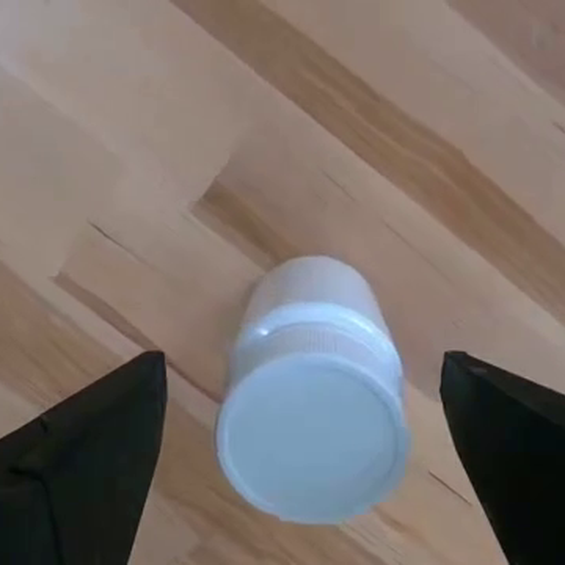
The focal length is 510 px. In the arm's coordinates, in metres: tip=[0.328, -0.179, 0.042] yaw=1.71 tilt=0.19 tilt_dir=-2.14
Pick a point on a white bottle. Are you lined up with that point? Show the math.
White bottle: at (311, 430)
Where the gripper would land: (312, 370)
Offset right in the image ≈ 0.001 m
Offset up in the image ≈ -0.004 m
Image right, in the arm's axes = (cos(yaw), sin(yaw)) = (cos(1.71), sin(1.71)) = (-0.139, 0.990)
Image up, in the arm's axes = (-sin(yaw), cos(yaw)) = (-0.990, -0.139)
Move = offset right × image right + offset up × image up = 0.001 × (-0.139, 0.990) + (-0.004) × (-0.990, -0.139) = (0.004, 0.002) m
Target = tip + move = (0.328, -0.179) + (0.004, 0.002) = (0.332, -0.177) m
Distance to move = √(0.004² + 0.002²) = 0.004 m
Lined up (within 0.02 m)? 0.004 < 0.02, so yes
